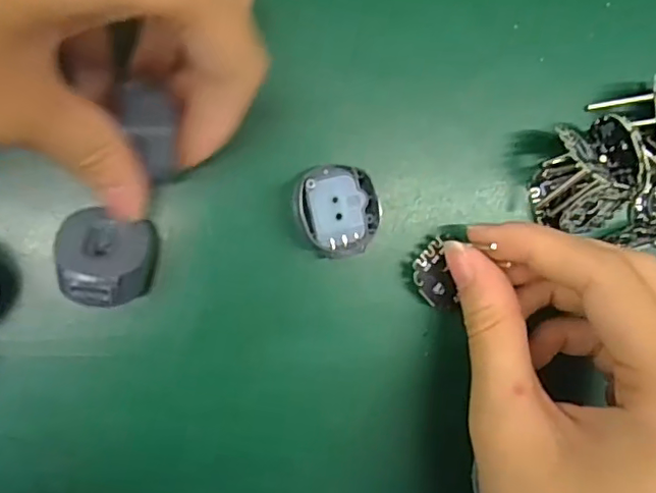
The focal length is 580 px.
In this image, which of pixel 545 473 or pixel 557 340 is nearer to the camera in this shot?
pixel 545 473

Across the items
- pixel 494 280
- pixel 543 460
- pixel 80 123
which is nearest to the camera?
pixel 80 123

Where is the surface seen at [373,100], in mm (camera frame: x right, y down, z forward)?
(35, -112, 447)

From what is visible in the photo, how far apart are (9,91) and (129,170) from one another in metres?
0.048

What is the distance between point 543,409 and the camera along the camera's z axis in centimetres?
16.2

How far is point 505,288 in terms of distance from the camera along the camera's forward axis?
0.578 feet

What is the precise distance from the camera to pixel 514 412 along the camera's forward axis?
16.1 centimetres

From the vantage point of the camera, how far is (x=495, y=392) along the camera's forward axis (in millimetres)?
166

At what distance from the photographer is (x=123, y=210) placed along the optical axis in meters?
0.160

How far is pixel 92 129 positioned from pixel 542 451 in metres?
0.142

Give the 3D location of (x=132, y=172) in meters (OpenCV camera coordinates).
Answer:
(-0.053, -0.020, 0.156)

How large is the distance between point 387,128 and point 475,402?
30.8 centimetres

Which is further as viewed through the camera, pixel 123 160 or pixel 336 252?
pixel 336 252

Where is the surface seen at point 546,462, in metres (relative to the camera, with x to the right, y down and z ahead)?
(0.058, 0.057, 0.154)

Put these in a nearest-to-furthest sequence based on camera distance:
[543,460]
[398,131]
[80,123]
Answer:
[80,123] < [543,460] < [398,131]

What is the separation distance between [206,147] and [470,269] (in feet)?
0.284

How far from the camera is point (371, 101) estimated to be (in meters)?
0.446

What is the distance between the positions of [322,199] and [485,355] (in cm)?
6.8

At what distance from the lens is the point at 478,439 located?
0.548 ft

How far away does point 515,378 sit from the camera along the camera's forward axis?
0.165 metres

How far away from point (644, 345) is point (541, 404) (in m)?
0.033

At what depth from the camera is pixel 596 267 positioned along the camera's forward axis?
0.155 meters

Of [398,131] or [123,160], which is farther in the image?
[398,131]
